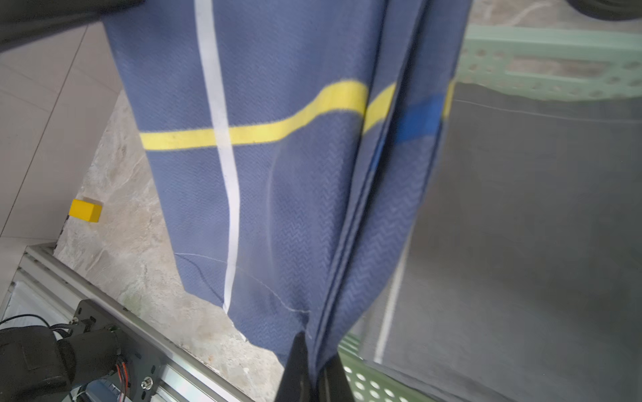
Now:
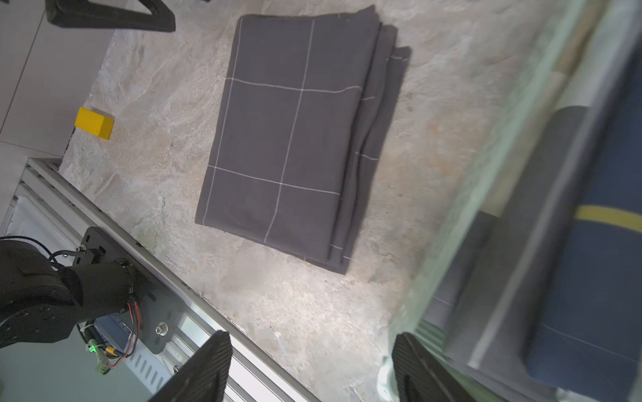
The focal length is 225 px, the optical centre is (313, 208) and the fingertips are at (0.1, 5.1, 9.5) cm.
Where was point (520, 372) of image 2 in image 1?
[410, 360]
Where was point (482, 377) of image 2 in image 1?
[386, 370]
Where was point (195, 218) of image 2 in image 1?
[172, 279]
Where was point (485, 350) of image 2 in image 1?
[382, 347]
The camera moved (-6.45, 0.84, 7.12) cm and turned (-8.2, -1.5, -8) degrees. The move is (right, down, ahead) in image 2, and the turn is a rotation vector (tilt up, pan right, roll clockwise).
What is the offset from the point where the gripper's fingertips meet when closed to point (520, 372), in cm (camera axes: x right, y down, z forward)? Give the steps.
Match in image 1: (410, 360)
Lens distortion: small
Corrected for the turn = (410, 360) rotated by (8.2, 1.5, 8) degrees = (390, 329)
Shift in x = 390 - 520 = -130 px
Pixels from centre = 390 - 313 = 77 px
Depth = (focal length × move right - pixels from centre × move ahead) / shift = (225 × (-6.45) - 77 × 7.12) / (-130) = (-1451.25 - 548.24) / (-130) = -1999.49 / (-130) = 15.4 cm
Right of the camera ≈ 14.3 cm
Down from the camera ≈ 10.4 cm
Offset = (right, down, depth) - fingertips = (14.3, 10.4, 15.4) - (0.1, 5.1, 9.5) = (14.2, 5.3, 5.9) cm
Would the fingertips close on that exact spot? no
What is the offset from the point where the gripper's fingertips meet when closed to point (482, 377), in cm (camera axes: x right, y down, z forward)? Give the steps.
Match in image 1: (386, 370)
Lens distortion: small
Corrected for the turn = (386, 370) rotated by (8.2, 1.5, 8) degrees = (366, 334)
Shift in x = 366 - 482 = -116 px
Pixels from centre = 366 - 313 = 53 px
Depth = (focal length × move right - pixels from centre × move ahead) / shift = (225 × (-6.45) - 53 × 7.12) / (-116) = (-1451.25 - 377.36) / (-116) = -1828.61 / (-116) = 15.8 cm
Right of the camera ≈ 11.9 cm
Down from the camera ≈ 11.1 cm
Offset = (right, down, depth) - fingertips = (11.9, 11.1, 15.8) - (0.1, 5.1, 9.5) = (11.8, 6.0, 6.3) cm
Would the fingertips close on that exact spot? no
